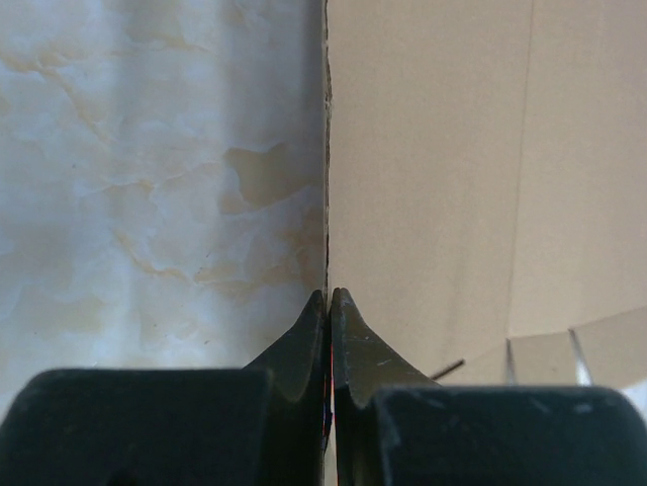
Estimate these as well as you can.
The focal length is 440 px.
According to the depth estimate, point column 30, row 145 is 16.0 cm from the camera.
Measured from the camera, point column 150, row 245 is 18.5 cm away.
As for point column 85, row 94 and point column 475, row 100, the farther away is point column 475, row 100.
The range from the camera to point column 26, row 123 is 15.8 cm.
